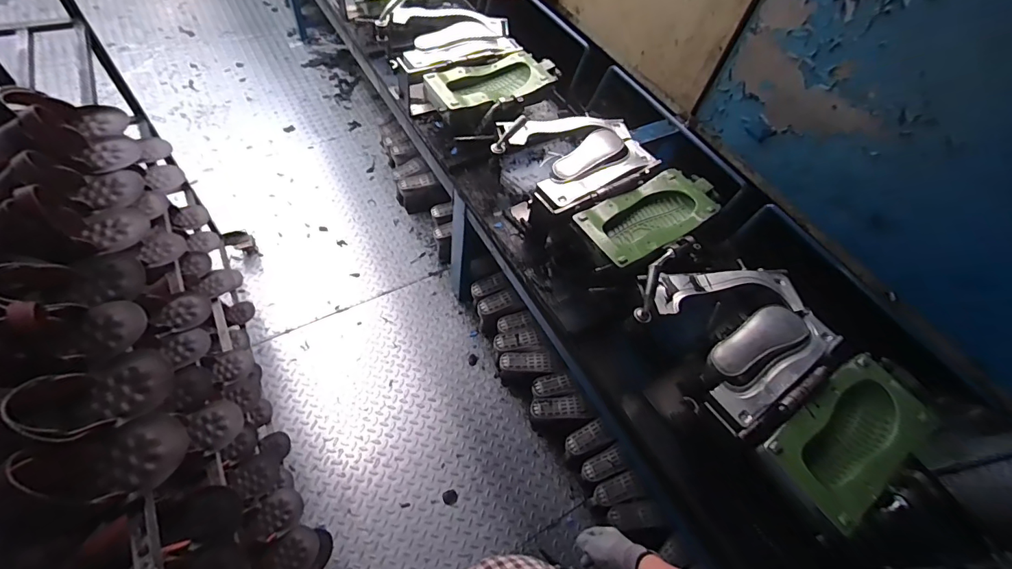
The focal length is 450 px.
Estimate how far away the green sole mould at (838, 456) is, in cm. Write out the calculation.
Edges: (901, 383), (799, 497)
True size ≈ 29.1 cm
Size in pixels = √((901 - 799)² + (497 - 383)²) = 153 px
Distance = focal length × true size / size in pixels = 450 × 29.1 / 153 = 85.6 cm
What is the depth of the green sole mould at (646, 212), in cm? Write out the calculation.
Edges: (592, 243), (712, 185)
True size ≈ 32.6 cm
Size in pixels = √((712 - 592)² + (243 - 185)²) = 133 px
Distance = focal length × true size / size in pixels = 450 × 32.6 / 133 = 110.3 cm
